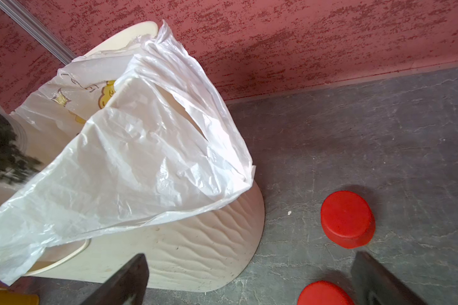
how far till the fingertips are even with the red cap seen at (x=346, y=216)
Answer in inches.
6.2 in
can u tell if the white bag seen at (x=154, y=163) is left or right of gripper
left
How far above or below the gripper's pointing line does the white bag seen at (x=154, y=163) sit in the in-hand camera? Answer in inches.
up by 0.4 in
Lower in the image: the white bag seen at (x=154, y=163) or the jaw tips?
the jaw tips
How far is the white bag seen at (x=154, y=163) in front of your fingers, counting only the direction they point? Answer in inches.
2.7 in
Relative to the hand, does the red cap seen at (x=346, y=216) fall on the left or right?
right
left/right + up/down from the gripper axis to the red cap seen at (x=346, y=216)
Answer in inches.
right by 5.2 in, down by 4.6 in
